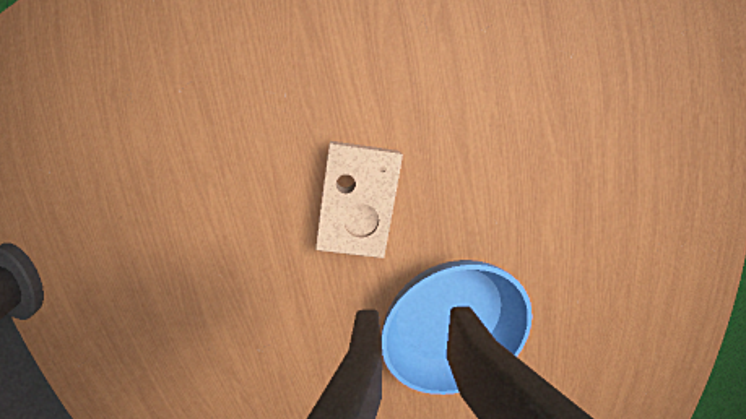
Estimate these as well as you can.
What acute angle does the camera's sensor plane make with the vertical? 73 deg
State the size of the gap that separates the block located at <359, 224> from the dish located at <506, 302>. 1.1 inches
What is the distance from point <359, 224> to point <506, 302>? 6.2 inches
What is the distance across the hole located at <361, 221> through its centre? 1.1 inches
